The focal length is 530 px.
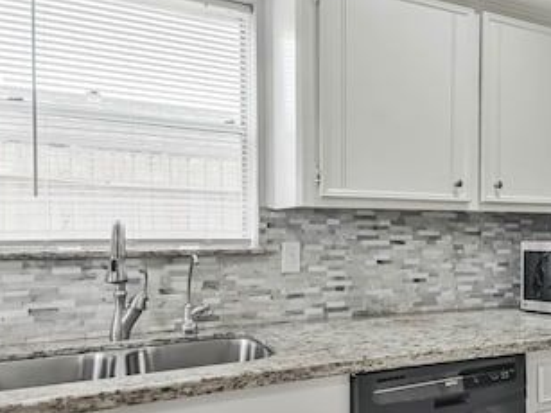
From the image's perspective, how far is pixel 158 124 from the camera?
6.88ft

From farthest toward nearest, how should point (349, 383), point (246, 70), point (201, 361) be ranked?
point (246, 70) → point (201, 361) → point (349, 383)

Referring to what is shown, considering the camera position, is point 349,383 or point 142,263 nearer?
point 349,383

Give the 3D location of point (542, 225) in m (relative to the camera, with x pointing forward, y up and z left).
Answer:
(2.52, -0.09, -1.38)

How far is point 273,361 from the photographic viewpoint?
1.44m

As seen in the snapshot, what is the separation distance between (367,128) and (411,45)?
1.24ft

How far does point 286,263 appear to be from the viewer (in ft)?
6.95

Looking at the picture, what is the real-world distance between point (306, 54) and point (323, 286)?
2.94 feet

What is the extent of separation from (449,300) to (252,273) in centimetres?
93

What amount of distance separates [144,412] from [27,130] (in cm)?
111

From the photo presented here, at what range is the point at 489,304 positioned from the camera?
7.81ft

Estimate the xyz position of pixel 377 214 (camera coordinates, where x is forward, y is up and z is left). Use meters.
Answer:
(2.25, -0.04, -0.45)

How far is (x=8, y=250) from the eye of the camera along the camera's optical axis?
6.24 ft

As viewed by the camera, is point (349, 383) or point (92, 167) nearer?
point (349, 383)

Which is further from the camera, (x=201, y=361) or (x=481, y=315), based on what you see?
(x=481, y=315)

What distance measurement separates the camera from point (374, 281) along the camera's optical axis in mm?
2217

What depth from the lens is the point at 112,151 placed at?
2.04 metres

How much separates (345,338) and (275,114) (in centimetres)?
89

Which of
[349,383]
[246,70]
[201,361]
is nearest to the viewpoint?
[349,383]

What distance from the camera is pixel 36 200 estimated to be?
1959 mm

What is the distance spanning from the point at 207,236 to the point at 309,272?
0.42 meters

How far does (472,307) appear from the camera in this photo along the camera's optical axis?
235 cm

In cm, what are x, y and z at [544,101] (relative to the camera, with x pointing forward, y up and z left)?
(216, 46, -118)
